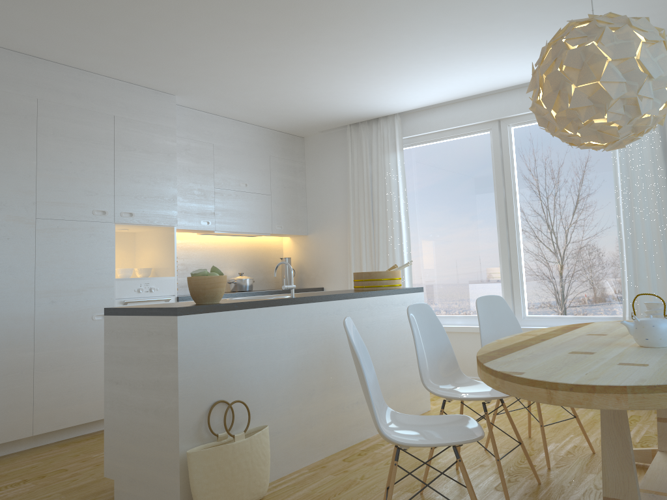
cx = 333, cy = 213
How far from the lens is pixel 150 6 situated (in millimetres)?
3429

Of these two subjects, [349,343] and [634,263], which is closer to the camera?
[349,343]

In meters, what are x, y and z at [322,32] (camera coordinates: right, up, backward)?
(-0.08, 1.22, -3.89)

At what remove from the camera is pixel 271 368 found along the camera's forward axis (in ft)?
10.2

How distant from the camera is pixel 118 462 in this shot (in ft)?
9.39

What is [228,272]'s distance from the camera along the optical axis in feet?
20.1

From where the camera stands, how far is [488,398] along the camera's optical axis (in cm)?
264

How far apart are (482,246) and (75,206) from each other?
3555 millimetres

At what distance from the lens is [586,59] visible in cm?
245

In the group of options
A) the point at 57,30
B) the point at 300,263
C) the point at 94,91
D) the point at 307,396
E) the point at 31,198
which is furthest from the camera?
the point at 300,263

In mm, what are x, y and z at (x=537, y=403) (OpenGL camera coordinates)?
(1134, -1054, -3200)

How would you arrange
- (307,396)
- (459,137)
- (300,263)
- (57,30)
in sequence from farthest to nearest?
(300,263)
(459,137)
(57,30)
(307,396)

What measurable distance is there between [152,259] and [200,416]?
2631 mm

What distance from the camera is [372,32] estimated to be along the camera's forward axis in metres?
3.92

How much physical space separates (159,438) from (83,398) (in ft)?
5.76

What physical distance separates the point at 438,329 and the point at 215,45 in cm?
245

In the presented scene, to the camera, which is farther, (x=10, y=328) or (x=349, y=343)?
(x=10, y=328)

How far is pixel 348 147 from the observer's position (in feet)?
20.6

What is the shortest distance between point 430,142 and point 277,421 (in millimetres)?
3550

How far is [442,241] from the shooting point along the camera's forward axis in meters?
5.73

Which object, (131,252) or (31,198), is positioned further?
(131,252)

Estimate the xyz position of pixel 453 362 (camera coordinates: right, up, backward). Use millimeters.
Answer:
(647, -806, -3122)

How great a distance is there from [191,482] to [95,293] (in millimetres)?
2172
